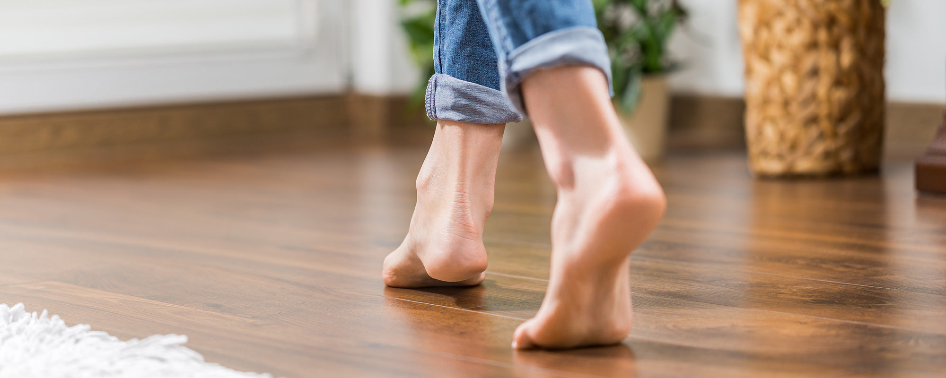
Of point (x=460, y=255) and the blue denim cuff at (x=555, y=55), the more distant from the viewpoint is point (x=460, y=255).
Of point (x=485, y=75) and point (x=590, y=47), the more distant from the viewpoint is point (x=485, y=75).
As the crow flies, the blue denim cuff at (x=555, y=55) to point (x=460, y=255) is 0.41 m.
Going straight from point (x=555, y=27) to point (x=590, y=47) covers 0.04 m.
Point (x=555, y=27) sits 1.38 m from the camera.
